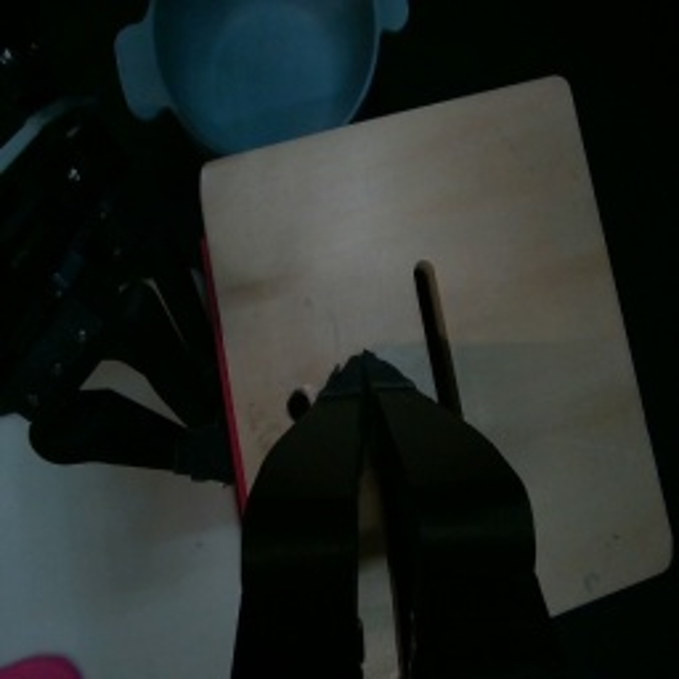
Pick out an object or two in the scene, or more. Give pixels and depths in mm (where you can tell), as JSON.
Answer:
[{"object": "blue-grey bowl", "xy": [261, 67]}, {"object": "pale wooden box", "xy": [529, 266], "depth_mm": 147}]

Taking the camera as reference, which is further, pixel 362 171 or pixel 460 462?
pixel 362 171

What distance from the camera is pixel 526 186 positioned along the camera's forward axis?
147 millimetres

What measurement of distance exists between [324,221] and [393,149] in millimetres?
31

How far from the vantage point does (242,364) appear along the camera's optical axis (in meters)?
0.14

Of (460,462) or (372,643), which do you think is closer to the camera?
(460,462)

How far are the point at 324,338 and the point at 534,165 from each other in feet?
0.29

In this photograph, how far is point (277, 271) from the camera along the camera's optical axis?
0.14 metres

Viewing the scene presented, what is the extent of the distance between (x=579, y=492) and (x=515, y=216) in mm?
76

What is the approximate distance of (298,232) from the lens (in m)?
0.14

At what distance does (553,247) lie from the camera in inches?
5.81

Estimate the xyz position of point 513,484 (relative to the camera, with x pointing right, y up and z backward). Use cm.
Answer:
(3.2, -2.0, -7.6)

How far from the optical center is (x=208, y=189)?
0.14 meters

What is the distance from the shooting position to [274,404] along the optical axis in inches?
5.35

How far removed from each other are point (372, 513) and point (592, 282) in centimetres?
10.0

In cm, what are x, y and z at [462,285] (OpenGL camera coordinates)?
(4.4, 1.4, -14.4)

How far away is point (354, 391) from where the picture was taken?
11.4cm
